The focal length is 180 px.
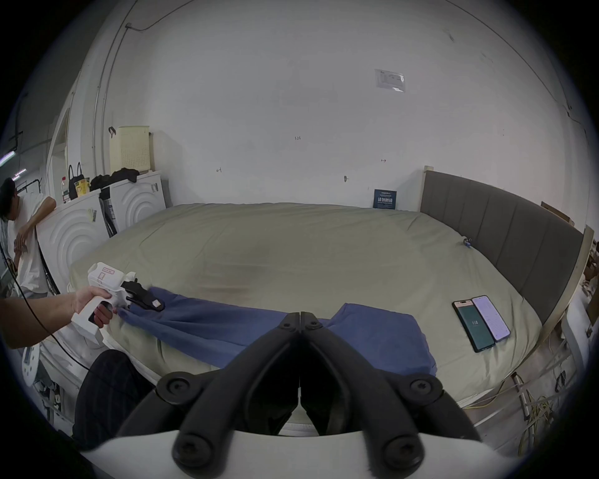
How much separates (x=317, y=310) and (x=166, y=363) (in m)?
0.34

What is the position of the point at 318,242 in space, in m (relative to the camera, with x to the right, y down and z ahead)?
(0.071, 0.011, 0.651)

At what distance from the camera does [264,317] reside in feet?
1.07

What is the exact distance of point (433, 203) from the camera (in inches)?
34.89

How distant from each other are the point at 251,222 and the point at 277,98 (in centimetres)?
92.2

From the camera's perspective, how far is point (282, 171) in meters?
1.21

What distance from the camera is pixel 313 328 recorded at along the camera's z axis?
0.283ft

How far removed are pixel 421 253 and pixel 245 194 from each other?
1.23m

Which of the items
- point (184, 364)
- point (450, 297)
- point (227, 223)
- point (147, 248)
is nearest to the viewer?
point (184, 364)

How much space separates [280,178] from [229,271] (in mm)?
926

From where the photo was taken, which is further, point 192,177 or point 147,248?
point 192,177

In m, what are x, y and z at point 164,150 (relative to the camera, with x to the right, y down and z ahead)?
(-1.277, -0.851, 1.217)

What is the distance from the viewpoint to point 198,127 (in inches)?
43.93

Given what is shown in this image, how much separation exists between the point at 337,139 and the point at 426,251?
36.08 inches

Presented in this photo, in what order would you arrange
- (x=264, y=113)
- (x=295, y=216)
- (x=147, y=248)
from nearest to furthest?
1. (x=147, y=248)
2. (x=295, y=216)
3. (x=264, y=113)

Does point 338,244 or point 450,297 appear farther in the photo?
point 338,244

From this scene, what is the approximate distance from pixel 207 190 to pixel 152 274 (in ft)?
3.57

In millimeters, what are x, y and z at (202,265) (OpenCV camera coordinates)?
(-310, 81, 511)

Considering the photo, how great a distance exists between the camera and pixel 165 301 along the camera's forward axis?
344 mm

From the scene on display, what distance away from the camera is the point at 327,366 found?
61 mm

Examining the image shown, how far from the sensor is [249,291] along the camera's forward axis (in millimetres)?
418

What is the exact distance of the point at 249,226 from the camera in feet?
2.65

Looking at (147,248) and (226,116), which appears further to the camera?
(226,116)
